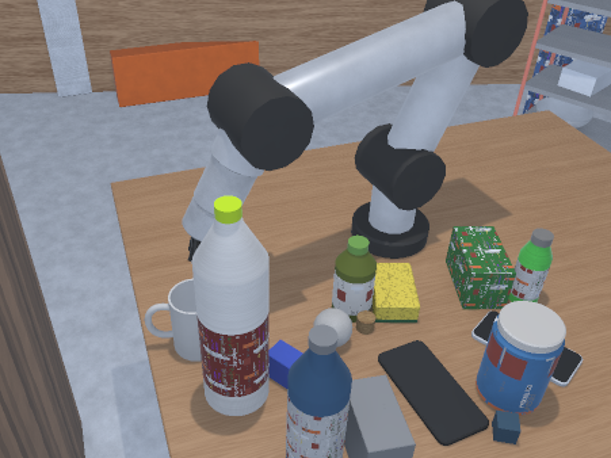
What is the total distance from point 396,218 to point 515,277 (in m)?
0.209

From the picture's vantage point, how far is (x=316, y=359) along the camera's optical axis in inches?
25.50

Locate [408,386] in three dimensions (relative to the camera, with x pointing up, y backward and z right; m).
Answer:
(-0.214, -0.861, 0.140)

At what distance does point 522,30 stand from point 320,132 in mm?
2022

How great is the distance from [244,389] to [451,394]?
28.1 cm

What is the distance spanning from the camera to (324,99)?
2.686 feet

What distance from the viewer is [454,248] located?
3.392 feet

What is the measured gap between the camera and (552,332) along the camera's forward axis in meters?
0.776

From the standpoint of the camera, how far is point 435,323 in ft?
3.179

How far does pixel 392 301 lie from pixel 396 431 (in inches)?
10.67

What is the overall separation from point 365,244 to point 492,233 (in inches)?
9.85

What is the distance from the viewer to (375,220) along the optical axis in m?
1.084

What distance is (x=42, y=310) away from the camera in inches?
51.08

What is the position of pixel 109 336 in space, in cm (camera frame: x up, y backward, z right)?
(-32.8, -188.3, -59.8)

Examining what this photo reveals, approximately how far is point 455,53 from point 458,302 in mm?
381

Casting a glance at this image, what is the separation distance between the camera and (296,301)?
994 mm

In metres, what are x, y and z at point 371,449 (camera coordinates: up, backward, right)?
(-0.241, -0.690, 0.072)

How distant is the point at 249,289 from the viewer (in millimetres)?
691
